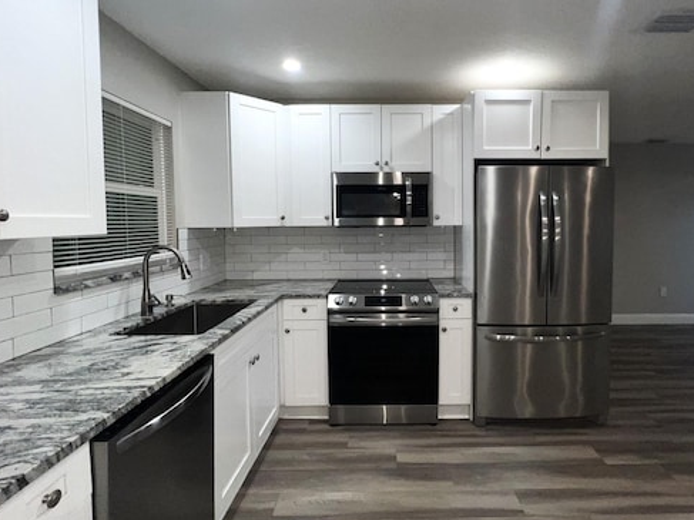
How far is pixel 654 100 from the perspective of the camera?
10.8 feet

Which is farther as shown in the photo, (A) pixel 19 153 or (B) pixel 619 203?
(B) pixel 619 203

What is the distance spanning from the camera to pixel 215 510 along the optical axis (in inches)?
77.2

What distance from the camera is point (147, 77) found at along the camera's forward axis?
8.75 feet

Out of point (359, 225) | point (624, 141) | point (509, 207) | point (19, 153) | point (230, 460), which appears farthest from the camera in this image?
point (624, 141)

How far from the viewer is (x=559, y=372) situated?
284cm

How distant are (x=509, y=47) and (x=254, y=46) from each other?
150cm

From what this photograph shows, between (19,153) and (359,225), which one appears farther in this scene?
(359,225)

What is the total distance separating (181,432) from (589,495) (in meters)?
2.05

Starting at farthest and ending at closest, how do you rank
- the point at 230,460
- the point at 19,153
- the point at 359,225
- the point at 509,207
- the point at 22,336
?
the point at 359,225
the point at 509,207
the point at 230,460
the point at 22,336
the point at 19,153

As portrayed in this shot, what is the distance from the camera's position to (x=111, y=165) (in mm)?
2446

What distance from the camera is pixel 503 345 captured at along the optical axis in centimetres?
287

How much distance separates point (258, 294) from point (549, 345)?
2052 mm

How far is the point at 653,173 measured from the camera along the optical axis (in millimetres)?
5206

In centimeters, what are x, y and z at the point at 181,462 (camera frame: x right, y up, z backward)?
(-58, -71, -162)

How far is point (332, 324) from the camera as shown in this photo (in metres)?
3.02

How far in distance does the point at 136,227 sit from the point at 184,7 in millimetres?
1271

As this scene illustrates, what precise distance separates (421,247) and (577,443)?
184 centimetres

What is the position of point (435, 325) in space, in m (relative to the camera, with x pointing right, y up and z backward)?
(0.63, -0.45, -2.95)

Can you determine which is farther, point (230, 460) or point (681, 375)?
point (681, 375)

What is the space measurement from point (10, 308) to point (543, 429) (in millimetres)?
3048

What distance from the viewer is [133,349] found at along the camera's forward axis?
181 cm

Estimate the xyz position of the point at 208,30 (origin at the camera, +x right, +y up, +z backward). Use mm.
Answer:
(-735, 1244, -2321)
